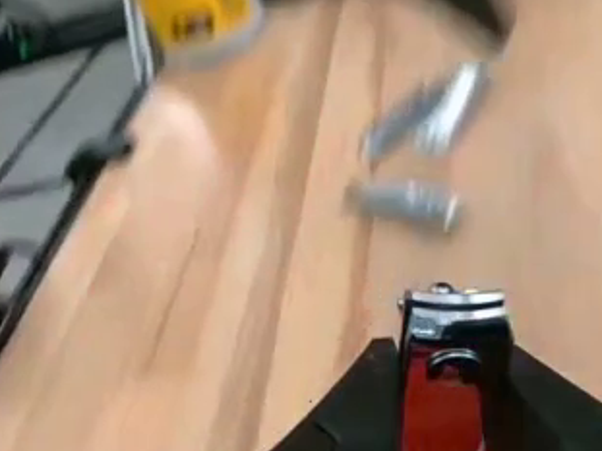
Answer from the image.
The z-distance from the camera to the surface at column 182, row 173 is 18.8 in.
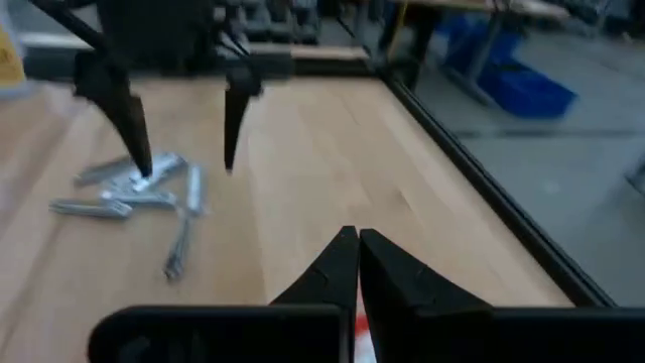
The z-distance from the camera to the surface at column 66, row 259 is 11.5 in.
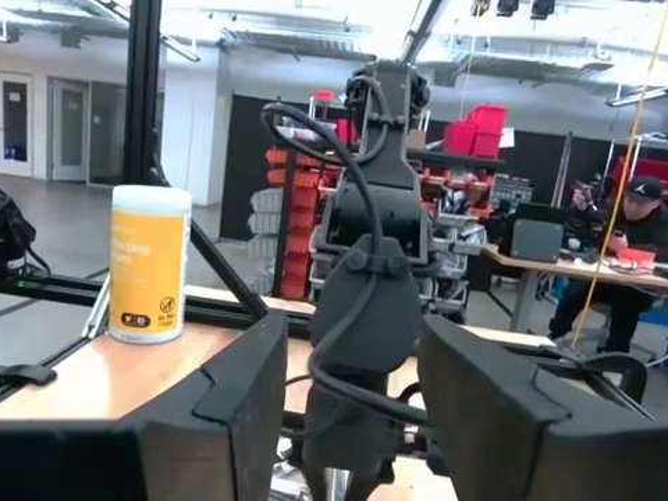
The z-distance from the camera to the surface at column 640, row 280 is 87.1 in.
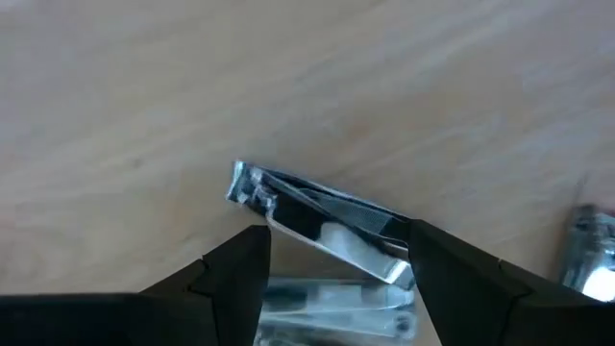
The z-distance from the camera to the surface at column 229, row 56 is 4.4 in.
